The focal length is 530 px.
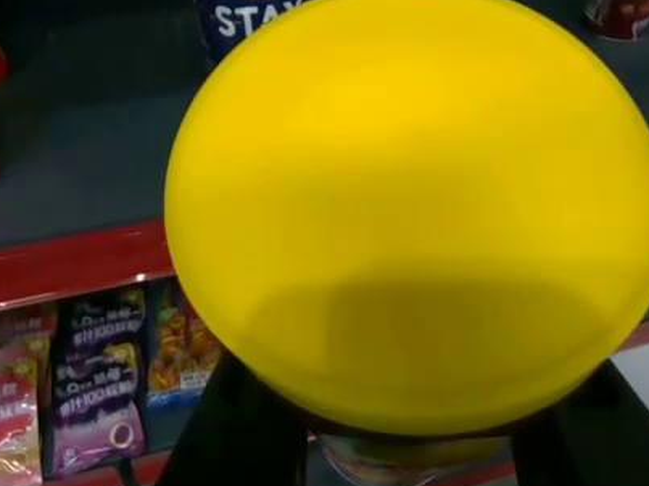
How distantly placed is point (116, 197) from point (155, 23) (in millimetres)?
250

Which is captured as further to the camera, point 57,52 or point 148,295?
point 148,295

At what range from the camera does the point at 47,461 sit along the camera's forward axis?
67.9cm

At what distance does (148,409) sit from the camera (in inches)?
27.97

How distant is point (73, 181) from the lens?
407mm

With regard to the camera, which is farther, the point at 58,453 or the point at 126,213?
the point at 58,453

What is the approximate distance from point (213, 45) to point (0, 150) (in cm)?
21.4

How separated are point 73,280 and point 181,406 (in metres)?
0.39

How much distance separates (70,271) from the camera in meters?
0.37

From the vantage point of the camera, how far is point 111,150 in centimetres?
42.9

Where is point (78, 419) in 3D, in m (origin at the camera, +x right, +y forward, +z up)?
(-0.319, 0.702, -0.231)

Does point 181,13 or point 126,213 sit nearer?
point 126,213

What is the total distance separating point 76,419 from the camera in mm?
702

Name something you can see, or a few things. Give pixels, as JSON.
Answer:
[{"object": "yellow-lidded can", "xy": [408, 211]}]

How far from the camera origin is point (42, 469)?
2.215 ft

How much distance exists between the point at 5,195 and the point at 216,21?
0.690 ft

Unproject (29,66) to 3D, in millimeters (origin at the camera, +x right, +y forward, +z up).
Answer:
(-267, 511, 160)

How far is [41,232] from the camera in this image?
37.2 centimetres
